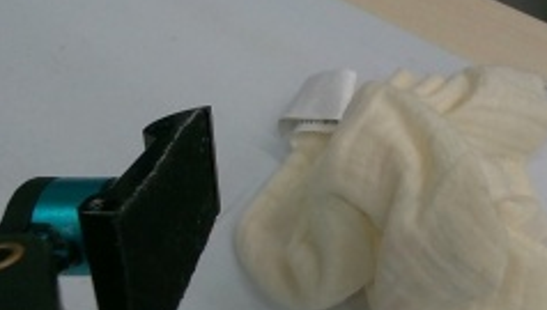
Q: Camera-to-cream cloth at (433,210) range, in mm? Roughly is fine. Return JSON.
A: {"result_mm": 155}
Q: Out of the spot at (373,299) and the spot at (247,187), which one is the farther away? Return JSON.
A: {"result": "spot at (247,187)"}
Q: Looking at this photo, what's the depth of the white label at (318,99), in mm? Roughly is fine. Return JSON.
A: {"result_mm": 238}
Q: From where this photo was taken, how far away is the spot at (95,171), in mm? Roughly is fine. Return JSON.
A: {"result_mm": 250}
Q: Of the two, the spot at (217,290) and the spot at (499,297), which is closest to the camera? Return JSON.
A: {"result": "spot at (499,297)"}
Q: What is the depth value of the spot at (474,283), in mm? Roughly is fine. Return JSON.
A: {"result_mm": 160}
